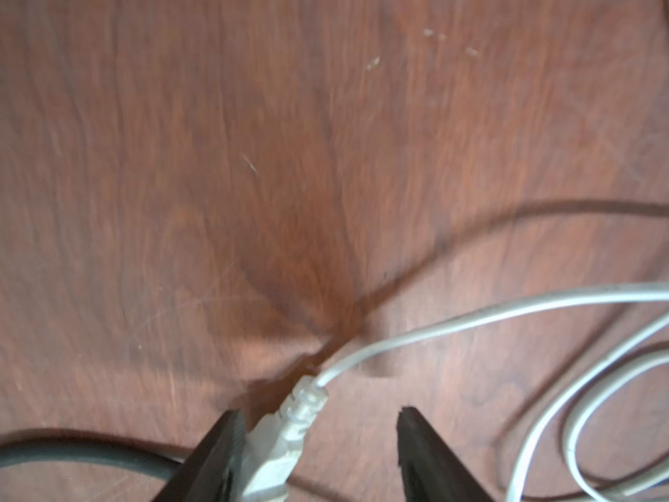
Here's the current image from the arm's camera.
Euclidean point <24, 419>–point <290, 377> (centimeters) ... 10
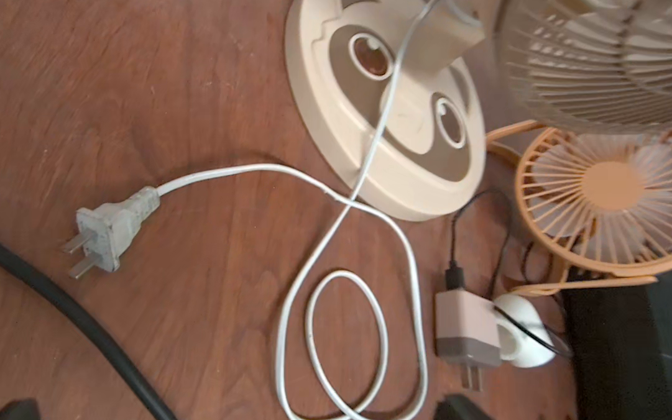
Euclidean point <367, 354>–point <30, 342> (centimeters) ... 20
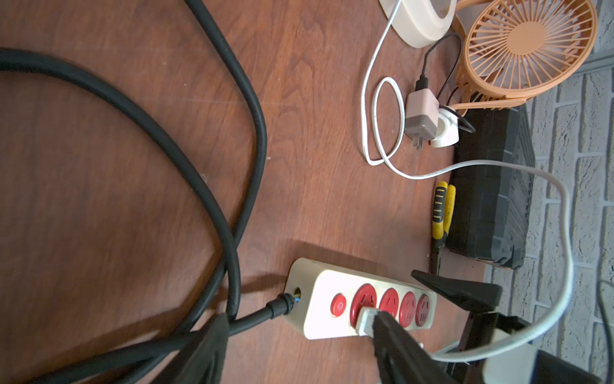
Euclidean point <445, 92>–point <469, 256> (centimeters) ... 24
